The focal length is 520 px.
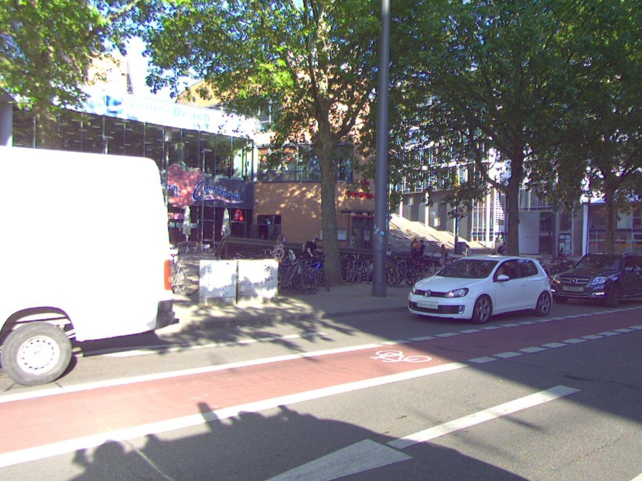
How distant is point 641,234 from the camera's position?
56.5 metres

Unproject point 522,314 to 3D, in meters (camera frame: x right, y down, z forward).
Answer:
(4.87, 1.71, 12.54)

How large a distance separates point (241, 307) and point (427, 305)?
162 inches

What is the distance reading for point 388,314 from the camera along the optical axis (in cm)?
1207

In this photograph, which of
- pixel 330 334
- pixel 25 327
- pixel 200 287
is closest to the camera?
pixel 25 327

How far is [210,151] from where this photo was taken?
50.7m

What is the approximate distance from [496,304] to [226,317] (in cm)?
575

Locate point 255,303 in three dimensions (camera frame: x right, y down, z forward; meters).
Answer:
(-1.54, 1.43, 12.37)

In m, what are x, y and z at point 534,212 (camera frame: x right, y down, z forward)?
(31.34, -3.93, 76.52)

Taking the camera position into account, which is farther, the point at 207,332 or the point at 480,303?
the point at 480,303

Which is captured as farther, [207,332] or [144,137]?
[144,137]

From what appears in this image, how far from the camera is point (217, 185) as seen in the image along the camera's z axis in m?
44.7

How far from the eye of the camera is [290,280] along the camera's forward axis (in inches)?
610

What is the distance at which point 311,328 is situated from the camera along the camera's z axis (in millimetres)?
9934

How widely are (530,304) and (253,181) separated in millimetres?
36807

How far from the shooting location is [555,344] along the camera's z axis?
28.0 feet

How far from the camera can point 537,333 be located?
9.56 metres

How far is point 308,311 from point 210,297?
230cm

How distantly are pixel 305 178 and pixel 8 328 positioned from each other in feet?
132

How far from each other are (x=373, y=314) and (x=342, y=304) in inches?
44.3

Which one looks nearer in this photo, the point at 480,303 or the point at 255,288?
the point at 480,303

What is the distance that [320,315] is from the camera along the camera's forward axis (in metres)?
11.8

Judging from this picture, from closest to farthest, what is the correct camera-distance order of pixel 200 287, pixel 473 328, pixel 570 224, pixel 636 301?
1. pixel 473 328
2. pixel 200 287
3. pixel 636 301
4. pixel 570 224
